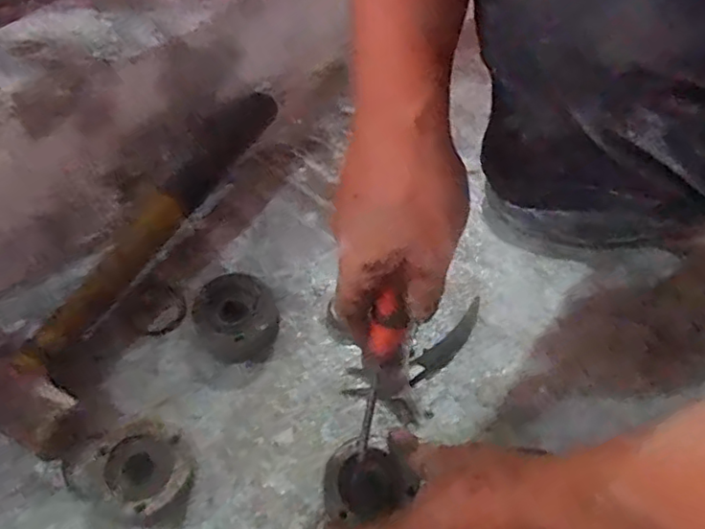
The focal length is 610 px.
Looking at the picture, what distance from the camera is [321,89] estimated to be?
2.091 ft

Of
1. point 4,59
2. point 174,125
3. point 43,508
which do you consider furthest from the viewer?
point 174,125

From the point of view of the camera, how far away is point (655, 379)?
1.658ft

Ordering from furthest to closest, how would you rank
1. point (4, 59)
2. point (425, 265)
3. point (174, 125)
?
point (174, 125), point (4, 59), point (425, 265)

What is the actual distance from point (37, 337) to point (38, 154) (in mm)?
144

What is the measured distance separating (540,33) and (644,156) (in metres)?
0.08

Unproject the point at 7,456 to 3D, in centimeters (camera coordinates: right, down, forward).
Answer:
(-24.6, 13.7, 43.9)

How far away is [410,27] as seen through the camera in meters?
0.28

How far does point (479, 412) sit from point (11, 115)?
0.43 m

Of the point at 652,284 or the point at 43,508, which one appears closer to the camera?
the point at 43,508

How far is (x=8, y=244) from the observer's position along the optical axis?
0.50 m

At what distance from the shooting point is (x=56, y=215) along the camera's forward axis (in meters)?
0.51

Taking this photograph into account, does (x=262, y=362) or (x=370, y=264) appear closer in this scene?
(x=370, y=264)

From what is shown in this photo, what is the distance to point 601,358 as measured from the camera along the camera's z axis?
1.692 ft

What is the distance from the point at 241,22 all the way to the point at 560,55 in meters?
0.40

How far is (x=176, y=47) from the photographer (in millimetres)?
534

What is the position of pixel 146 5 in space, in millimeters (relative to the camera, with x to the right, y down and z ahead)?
(-181, -228, 540)

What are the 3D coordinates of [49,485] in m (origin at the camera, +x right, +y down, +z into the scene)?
(-0.214, 0.156, 0.434)

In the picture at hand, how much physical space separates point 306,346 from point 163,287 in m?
0.14

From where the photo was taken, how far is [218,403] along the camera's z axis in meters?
0.48

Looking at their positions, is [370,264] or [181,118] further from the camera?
[181,118]

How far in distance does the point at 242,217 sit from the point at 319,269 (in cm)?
9.6

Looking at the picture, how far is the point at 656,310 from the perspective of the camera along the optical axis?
54.4cm
